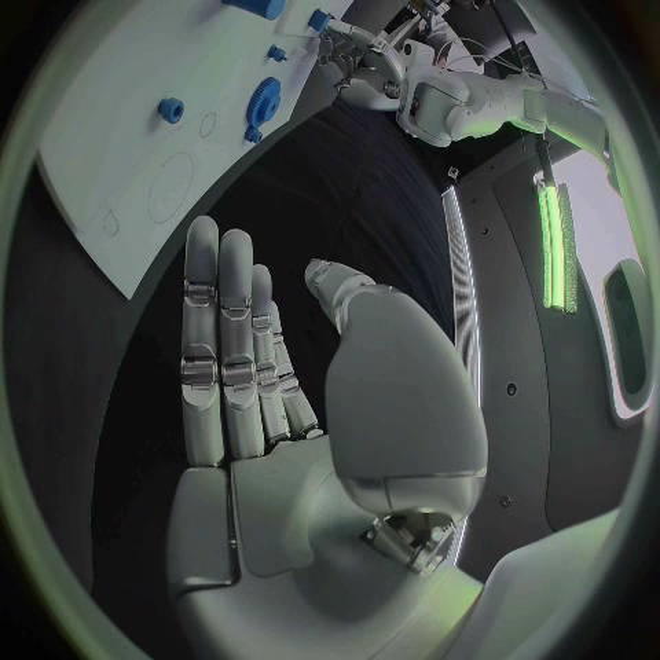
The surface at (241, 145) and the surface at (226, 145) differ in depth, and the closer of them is the surface at (226, 145).
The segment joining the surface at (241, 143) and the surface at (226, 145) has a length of 3.9cm.
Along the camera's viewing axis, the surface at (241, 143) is 20.4cm out.
